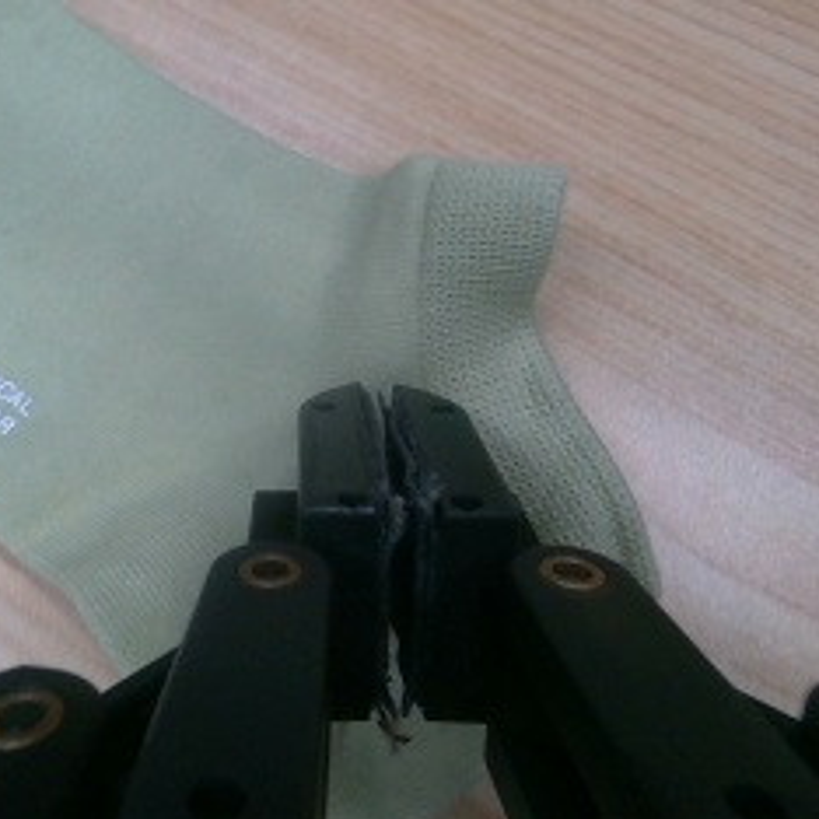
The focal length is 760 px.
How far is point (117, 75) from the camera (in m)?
0.13
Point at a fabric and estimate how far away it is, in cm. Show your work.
Pixel: (26, 271)
Endpoints: (28, 565), (182, 96)
Span in the image = sqrt((182 - 28)**2 + (565 - 96)**2) = 494 px
True span ~ 8.2 cm
Depth = focal length * true span / span in the image = 760 * 8.2 / 494 = 12.6 cm
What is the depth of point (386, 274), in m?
0.11
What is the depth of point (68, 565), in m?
0.11
